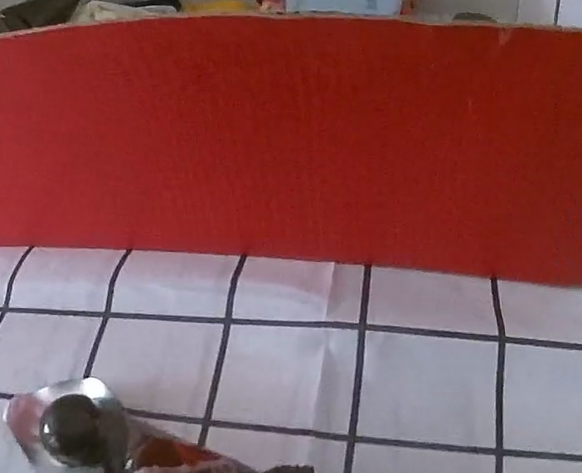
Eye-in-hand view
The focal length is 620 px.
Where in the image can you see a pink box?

I don't see the pink box anywhere in the frame.

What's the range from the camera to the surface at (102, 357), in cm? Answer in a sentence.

That's 20.6 cm.

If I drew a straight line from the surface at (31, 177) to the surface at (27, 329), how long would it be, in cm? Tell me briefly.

Somewhere around 5.8 cm.

